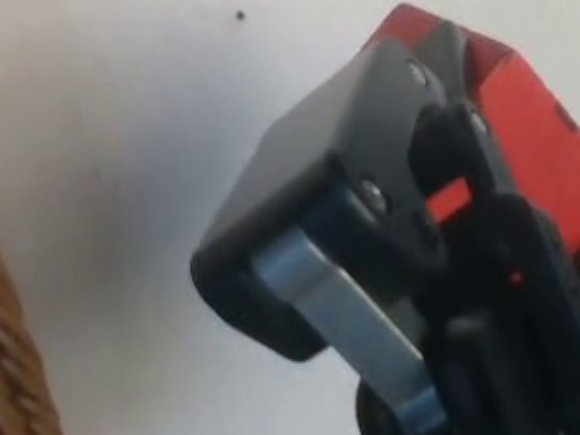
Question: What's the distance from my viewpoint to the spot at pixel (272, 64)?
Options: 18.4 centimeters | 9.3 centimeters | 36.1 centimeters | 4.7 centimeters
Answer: 36.1 centimeters

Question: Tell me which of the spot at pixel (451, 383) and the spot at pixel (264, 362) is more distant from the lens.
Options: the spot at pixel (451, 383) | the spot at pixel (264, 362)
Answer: the spot at pixel (264, 362)

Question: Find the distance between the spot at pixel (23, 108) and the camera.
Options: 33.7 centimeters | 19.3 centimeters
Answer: 33.7 centimeters

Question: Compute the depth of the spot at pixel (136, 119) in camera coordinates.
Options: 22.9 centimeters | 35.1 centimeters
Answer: 35.1 centimeters

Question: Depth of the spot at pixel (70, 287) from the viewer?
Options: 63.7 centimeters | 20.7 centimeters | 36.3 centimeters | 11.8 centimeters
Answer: 36.3 centimeters

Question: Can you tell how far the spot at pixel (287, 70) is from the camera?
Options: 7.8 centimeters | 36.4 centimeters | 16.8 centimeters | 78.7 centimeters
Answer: 36.4 centimeters

